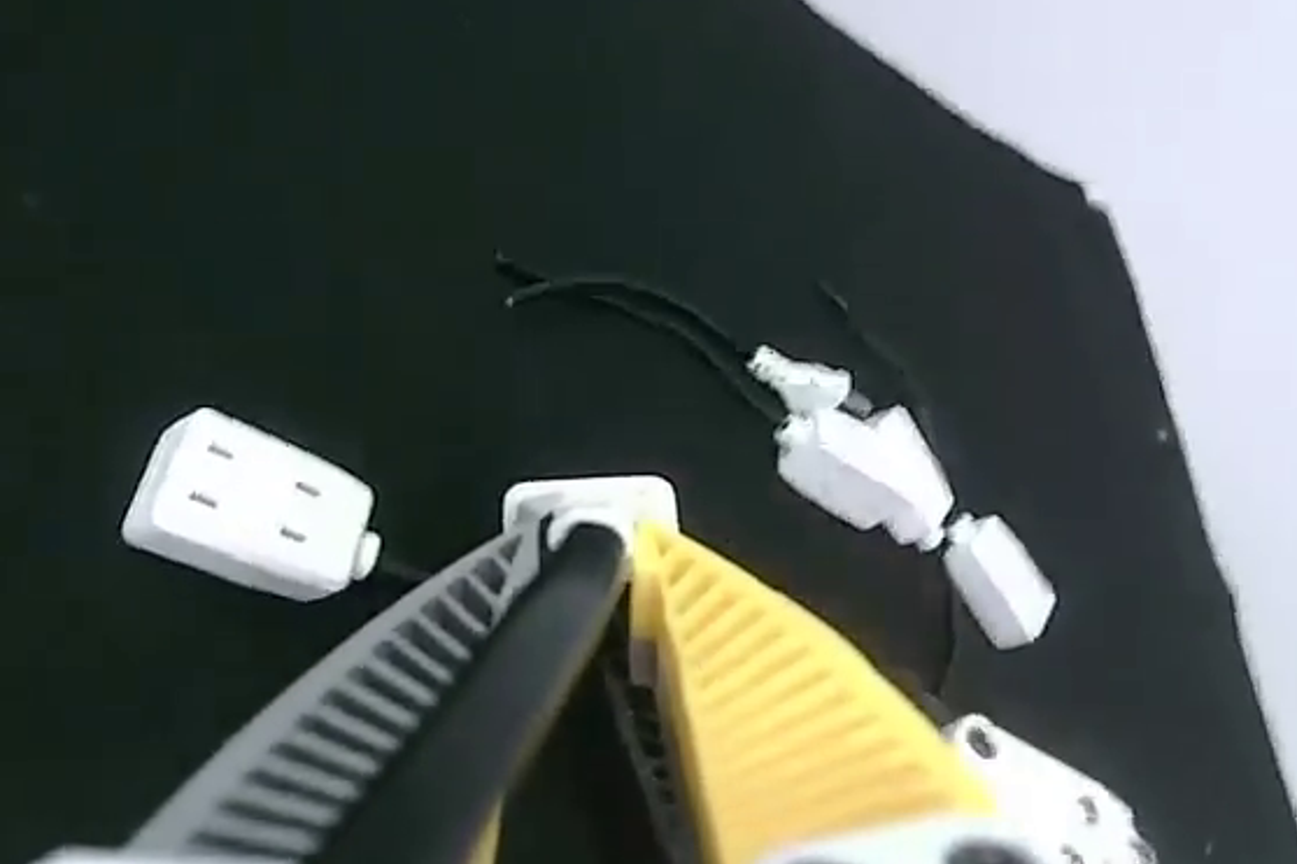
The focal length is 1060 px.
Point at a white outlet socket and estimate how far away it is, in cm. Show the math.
Position in the image: (250, 501)
Opposite edges: (146, 468), (378, 551)
Span in the image = sqrt((378 - 146)^2 + (551 - 468)^2) = 246 px
Physical span: about 5.9 cm
Distance from the camera = focal length * physical span / span in the image = 1060 * 5.9 / 246 = 25.4 cm
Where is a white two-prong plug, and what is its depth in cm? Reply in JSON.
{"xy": [587, 506], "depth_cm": 13.1}
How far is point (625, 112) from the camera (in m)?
0.431
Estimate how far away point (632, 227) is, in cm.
40.7
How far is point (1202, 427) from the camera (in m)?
0.709
